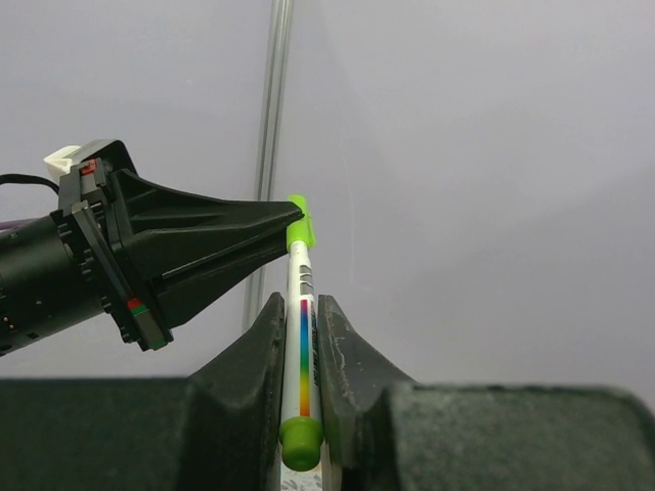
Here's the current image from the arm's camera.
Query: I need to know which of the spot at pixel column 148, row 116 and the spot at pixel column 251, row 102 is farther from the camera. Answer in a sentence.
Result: Between the spot at pixel column 251, row 102 and the spot at pixel column 148, row 116, the one that lies farther from the camera is the spot at pixel column 251, row 102.
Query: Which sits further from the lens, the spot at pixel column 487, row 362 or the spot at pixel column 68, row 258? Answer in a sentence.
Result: Ranking the spot at pixel column 68, row 258 and the spot at pixel column 487, row 362 by depth, the farther comes out as the spot at pixel column 487, row 362.
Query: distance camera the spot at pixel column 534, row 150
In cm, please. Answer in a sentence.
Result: The spot at pixel column 534, row 150 appears at a camera distance of 70.0 centimetres.
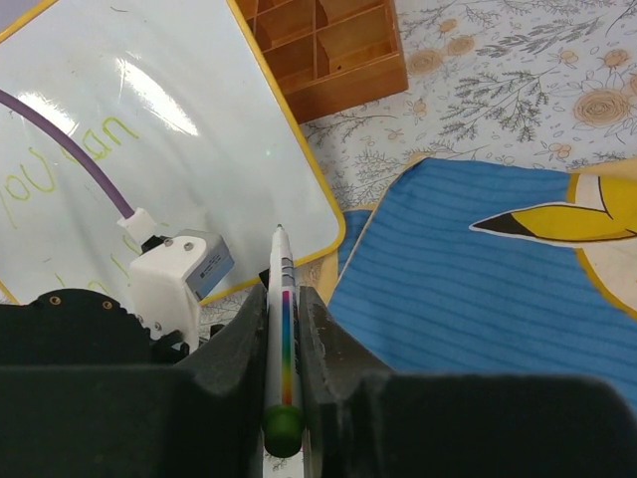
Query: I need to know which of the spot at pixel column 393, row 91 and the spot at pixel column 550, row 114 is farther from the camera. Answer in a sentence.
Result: Between the spot at pixel column 550, row 114 and the spot at pixel column 393, row 91, the one that lies farther from the camera is the spot at pixel column 393, row 91.
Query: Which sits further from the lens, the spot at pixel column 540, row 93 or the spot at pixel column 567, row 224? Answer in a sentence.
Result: Ranking the spot at pixel column 567, row 224 and the spot at pixel column 540, row 93 by depth, the farther comes out as the spot at pixel column 540, row 93.
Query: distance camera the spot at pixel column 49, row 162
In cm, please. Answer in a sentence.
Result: The spot at pixel column 49, row 162 appears at a camera distance of 35.6 centimetres.
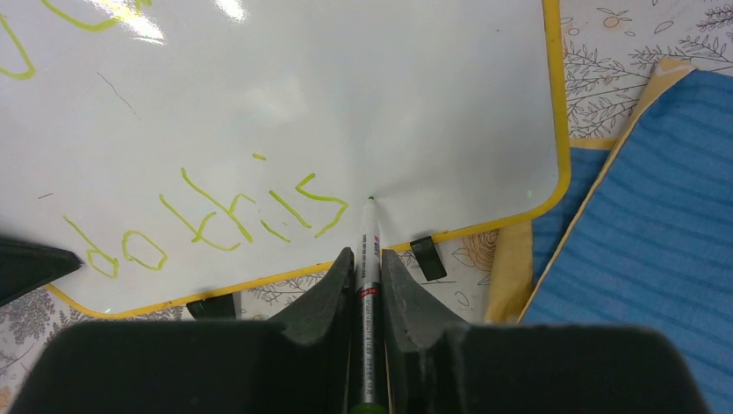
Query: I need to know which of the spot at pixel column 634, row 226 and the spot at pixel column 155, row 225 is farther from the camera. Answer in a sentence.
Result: Between the spot at pixel column 155, row 225 and the spot at pixel column 634, row 226, the one that lies farther from the camera is the spot at pixel column 155, row 225.
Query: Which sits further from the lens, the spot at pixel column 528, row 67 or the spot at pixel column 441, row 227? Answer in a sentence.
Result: Ranking the spot at pixel column 441, row 227 and the spot at pixel column 528, row 67 by depth, the farther comes out as the spot at pixel column 441, row 227.
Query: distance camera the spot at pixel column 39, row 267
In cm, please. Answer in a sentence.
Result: The spot at pixel column 39, row 267 appears at a camera distance of 23.7 centimetres.
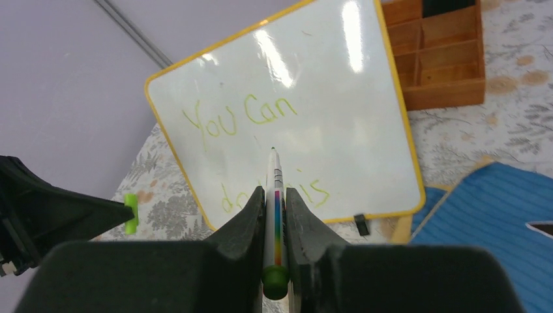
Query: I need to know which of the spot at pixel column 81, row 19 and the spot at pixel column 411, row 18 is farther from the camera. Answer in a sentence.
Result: Between the spot at pixel column 411, row 18 and the spot at pixel column 81, row 19, the one that lies farther from the camera is the spot at pixel column 81, row 19.
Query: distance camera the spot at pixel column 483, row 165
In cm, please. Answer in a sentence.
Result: The spot at pixel column 483, row 165 appears at a camera distance of 34.5 centimetres.
